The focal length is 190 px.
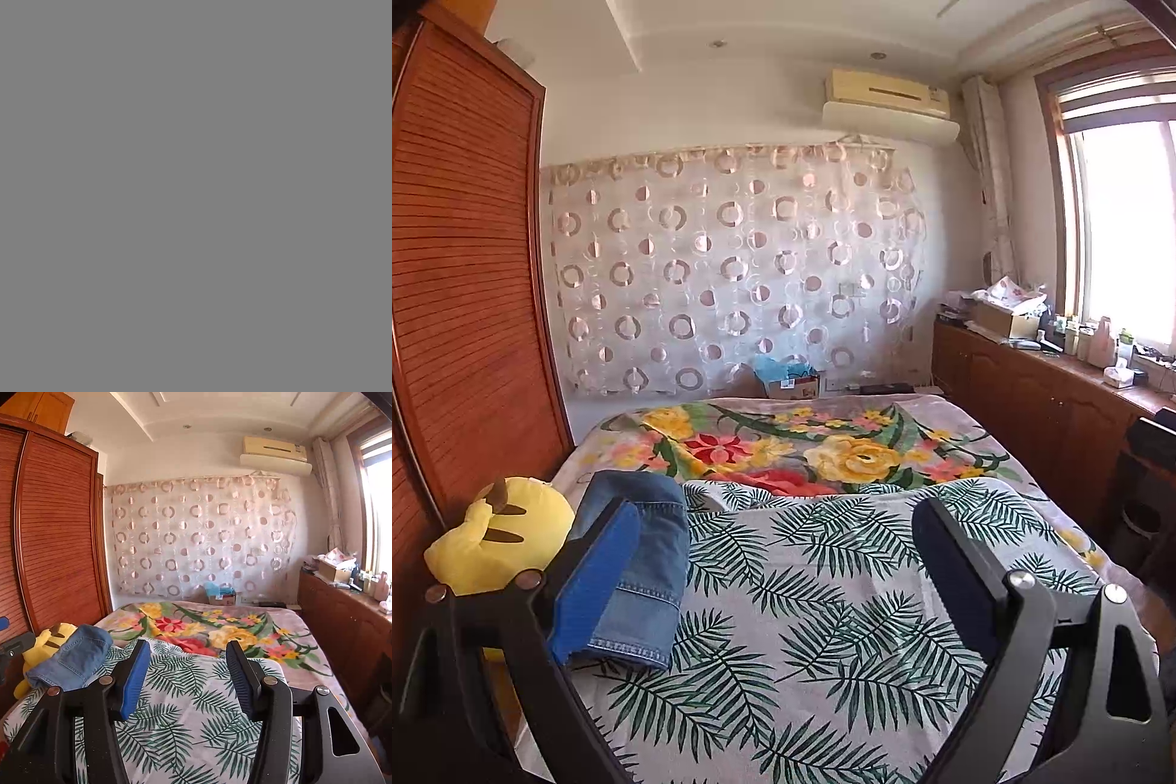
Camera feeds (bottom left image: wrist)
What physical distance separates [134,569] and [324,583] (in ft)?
7.04

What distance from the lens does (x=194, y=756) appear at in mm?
159

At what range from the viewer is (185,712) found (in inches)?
9.16

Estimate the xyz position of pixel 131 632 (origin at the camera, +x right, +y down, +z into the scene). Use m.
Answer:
(-0.393, 0.265, 1.058)

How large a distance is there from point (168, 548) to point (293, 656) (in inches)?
67.85

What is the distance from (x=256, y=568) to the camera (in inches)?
81.82

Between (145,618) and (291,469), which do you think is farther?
(291,469)

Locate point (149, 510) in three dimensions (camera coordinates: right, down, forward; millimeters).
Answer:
(-530, -915, 2003)

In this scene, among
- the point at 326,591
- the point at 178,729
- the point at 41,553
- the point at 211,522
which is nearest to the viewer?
the point at 178,729

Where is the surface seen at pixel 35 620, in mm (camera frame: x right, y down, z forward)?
(-781, 147, 642)

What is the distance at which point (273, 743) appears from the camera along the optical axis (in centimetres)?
4.3

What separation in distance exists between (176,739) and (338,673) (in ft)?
5.28

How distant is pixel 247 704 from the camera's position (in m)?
0.07

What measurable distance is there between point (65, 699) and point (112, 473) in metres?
2.62

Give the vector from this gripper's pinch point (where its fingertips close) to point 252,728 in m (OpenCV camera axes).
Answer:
(0.087, 0.153, 0.071)

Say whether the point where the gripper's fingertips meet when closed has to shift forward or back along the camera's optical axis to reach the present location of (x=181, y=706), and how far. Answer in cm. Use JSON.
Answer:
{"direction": "forward", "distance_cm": 11.7}

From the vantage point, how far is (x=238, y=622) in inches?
50.24

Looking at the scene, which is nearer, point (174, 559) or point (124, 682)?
point (124, 682)

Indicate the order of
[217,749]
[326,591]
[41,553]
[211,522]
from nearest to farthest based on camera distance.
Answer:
[217,749] → [41,553] → [326,591] → [211,522]

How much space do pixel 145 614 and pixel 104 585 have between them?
41.1 centimetres

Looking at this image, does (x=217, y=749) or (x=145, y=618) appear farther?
(x=145, y=618)

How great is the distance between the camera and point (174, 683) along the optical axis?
29.8 cm

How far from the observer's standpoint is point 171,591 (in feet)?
7.34

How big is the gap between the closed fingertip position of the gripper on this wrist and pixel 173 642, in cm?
95.6

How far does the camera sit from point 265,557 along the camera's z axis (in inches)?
80.02

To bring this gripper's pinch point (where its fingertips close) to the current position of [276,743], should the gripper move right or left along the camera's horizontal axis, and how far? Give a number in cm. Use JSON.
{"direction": "right", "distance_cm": 3.3}

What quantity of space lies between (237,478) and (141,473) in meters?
1.15
